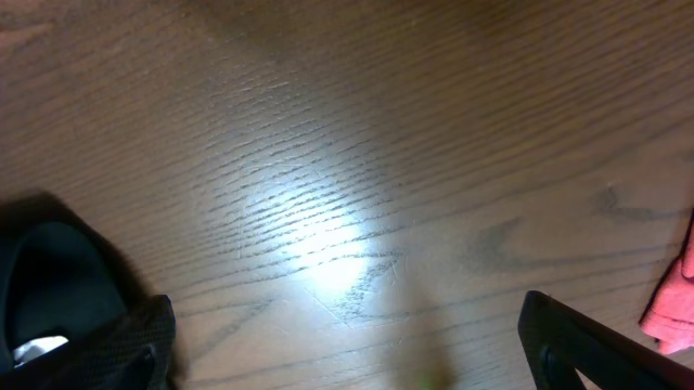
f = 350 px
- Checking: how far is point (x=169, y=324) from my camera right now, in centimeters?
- 9.4 centimeters
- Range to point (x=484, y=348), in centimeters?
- 25.2 centimeters
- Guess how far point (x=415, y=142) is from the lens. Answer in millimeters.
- 187 millimeters
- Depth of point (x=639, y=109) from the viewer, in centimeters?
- 18.5 centimeters
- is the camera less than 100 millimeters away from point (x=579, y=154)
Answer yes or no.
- no
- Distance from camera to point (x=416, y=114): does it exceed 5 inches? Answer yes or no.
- yes
